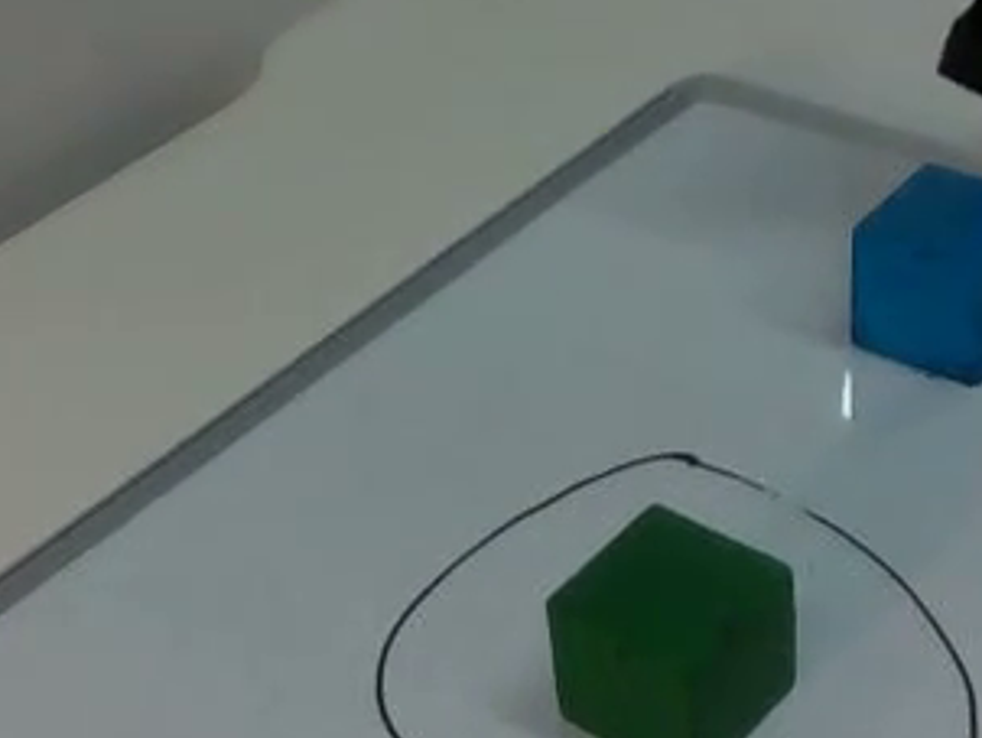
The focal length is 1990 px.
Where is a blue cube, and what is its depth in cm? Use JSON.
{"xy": [957, 274], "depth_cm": 64.2}
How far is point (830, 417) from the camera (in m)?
0.665
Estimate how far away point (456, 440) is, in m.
0.683
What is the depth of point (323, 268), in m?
0.785
